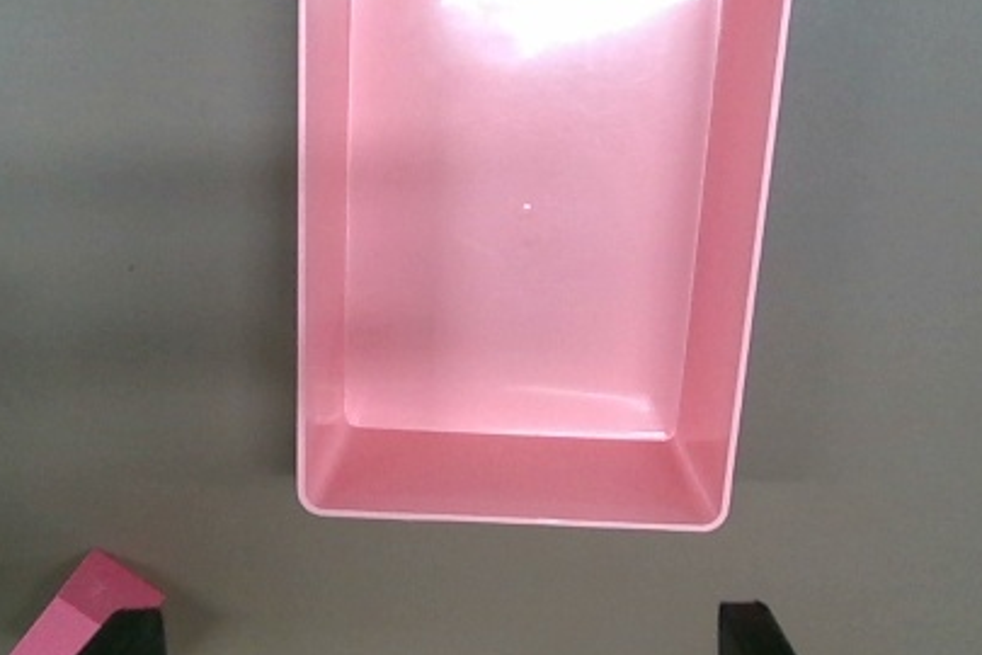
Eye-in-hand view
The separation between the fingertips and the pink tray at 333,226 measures 41 cm.
